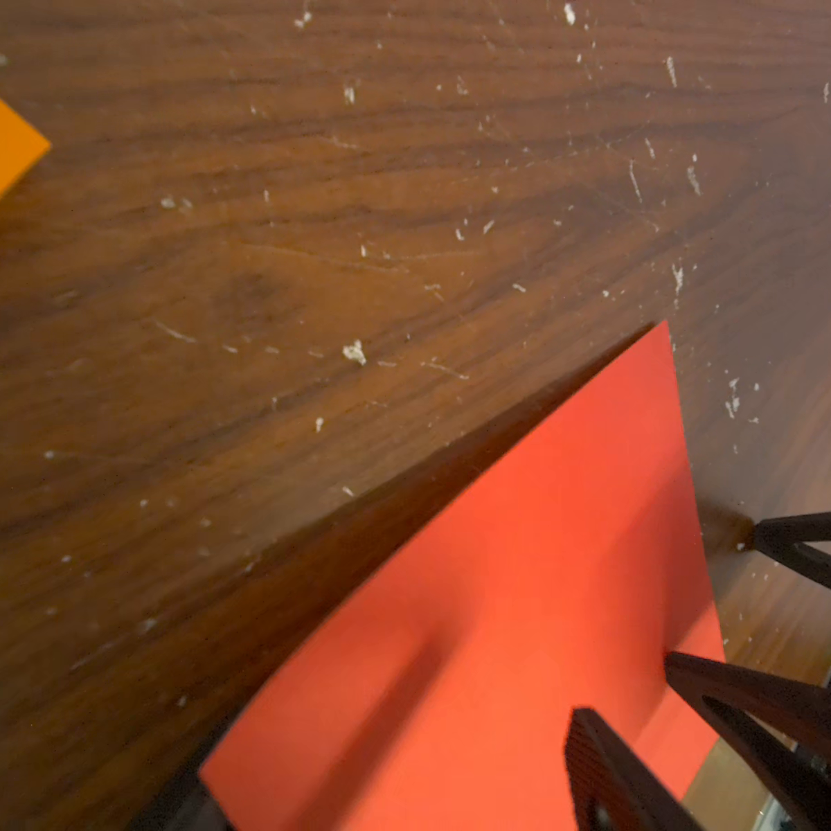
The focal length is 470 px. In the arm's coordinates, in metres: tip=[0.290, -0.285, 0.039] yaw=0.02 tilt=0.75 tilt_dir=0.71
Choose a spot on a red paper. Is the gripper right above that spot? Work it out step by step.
Red paper: pixel (498, 576)
Spot straight below the gripper: (367, 682)
Offset right in the picture ≈ 0.042 m
Offset up in the picture ≈ 0.016 m
Picture right, in the arm's axes = (cos(yaw), sin(yaw)) = (cos(0.02), sin(0.02)) = (1.000, 0.020)
Picture up, in the arm's axes = (-sin(yaw), cos(yaw)) = (-0.020, 1.000)
Move = offset right * picture right + offset up * picture up = 0.042 * (1.000, 0.020) + 0.016 * (-0.020, 1.000) = (0.042, 0.017) m
Target = tip + move = (0.290, -0.285) + (0.042, 0.017) = (0.332, -0.268) m
Length of the move = sqrt(0.042^2 + 0.017^2) = 0.045 m
Lined up (within 0.02 m)? 0.045 >= 0.02, so no
